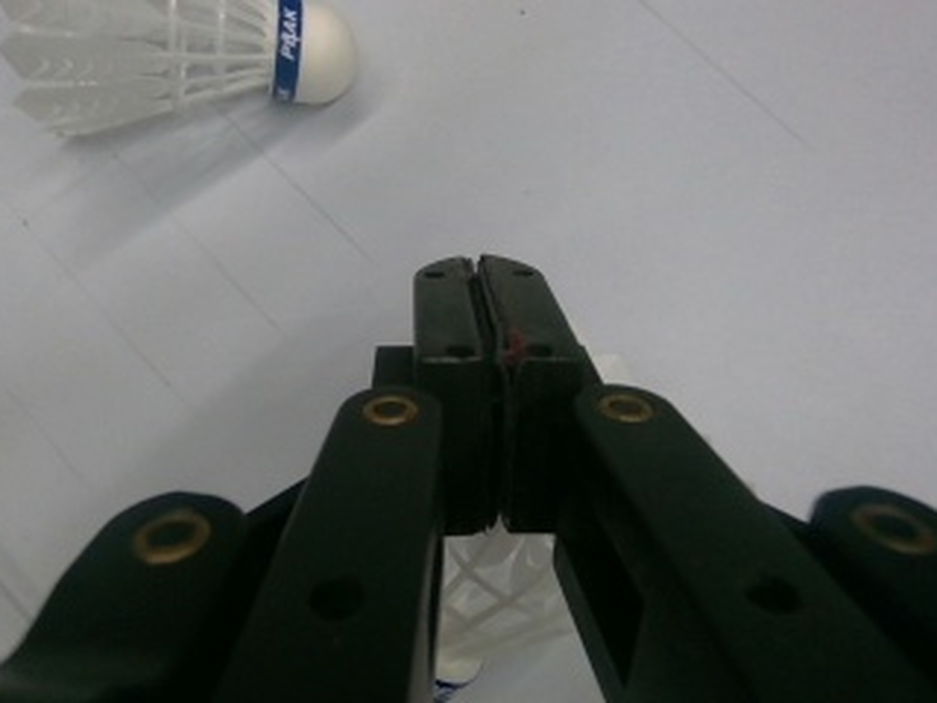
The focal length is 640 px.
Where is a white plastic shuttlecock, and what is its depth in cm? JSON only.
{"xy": [121, 60], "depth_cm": 14.2}
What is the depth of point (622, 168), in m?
0.183
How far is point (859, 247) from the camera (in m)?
0.182
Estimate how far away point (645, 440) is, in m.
0.073
